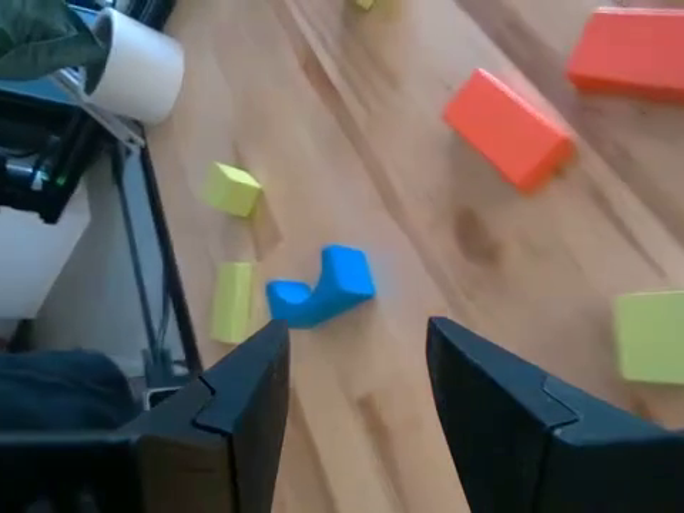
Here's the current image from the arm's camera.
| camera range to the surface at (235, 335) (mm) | 347 |
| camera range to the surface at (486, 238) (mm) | 234 |
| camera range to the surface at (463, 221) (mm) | 244 |
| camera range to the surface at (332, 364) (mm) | 289 |
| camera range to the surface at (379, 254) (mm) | 277 |
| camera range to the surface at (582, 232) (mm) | 207 |
